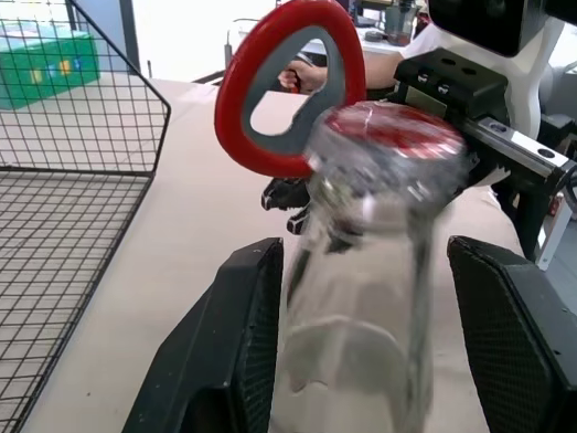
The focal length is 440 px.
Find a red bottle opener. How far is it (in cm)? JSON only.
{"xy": [307, 18], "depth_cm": 9.5}
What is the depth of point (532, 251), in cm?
38.1
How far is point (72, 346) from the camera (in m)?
0.24
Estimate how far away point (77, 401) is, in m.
0.21
